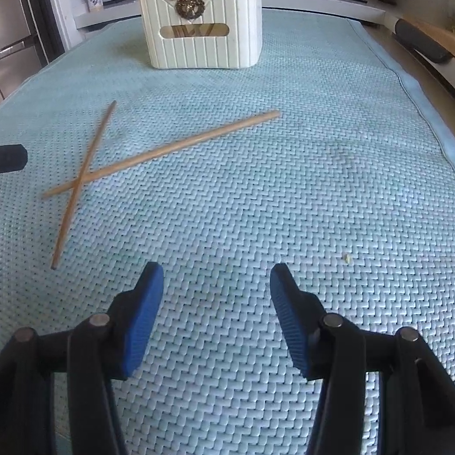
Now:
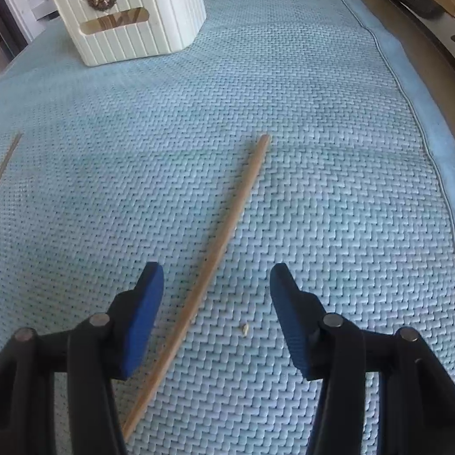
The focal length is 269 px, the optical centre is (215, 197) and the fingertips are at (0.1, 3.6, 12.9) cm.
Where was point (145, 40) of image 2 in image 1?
[219, 53]
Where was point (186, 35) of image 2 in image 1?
[254, 56]
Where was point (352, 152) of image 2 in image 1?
[396, 149]
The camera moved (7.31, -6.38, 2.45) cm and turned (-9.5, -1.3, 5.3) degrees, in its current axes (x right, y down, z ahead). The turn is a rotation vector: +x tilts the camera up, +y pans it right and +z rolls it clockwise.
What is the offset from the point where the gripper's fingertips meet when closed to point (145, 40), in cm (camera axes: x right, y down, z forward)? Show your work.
Match in image 1: (219, 53)
Lens distortion: too large to triangulate
Depth ≈ 26.5 cm
Right of the camera ≈ -8.1 cm
Down from the camera ≈ -18.1 cm
Offset = (right, down, depth) - fingertips = (-8.1, -18.1, 26.5) - (0.1, 3.6, 12.9) = (-8.2, -21.7, 13.6) cm
Between the fingers? no
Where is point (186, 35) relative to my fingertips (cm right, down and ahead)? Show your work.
Match in image 1: (254, 56)
Lens distortion: too large to triangulate
Depth ≈ 27.0 cm
Right of the camera ≈ -3.3 cm
Down from the camera ≈ -18.8 cm
Offset = (right, down, depth) - fingertips = (-3.3, -18.8, 27.0) - (0.1, 3.6, 12.9) = (-3.4, -22.4, 14.1) cm
Between the fingers? no
